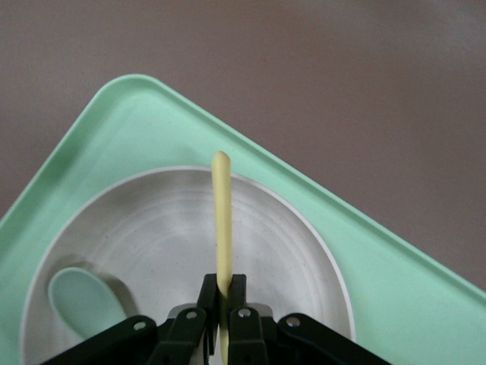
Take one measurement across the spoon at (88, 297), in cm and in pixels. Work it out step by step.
Physical span ≈ 3.5 cm
Opposite edges: (63, 321), (104, 283)
Span in the image = √((104 - 63)² + (321 - 283)²) = 56 px
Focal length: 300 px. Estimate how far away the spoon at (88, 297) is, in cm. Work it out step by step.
Depth = focal length × physical span / span in the image = 300 × 3.5 / 56 = 18.8 cm
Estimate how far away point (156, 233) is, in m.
0.205
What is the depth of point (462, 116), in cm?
20.5
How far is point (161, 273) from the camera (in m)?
0.202
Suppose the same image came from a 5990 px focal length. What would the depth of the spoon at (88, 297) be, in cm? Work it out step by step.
Depth = focal length × physical span / span in the image = 5990 × 3.5 / 56 = 374.4 cm
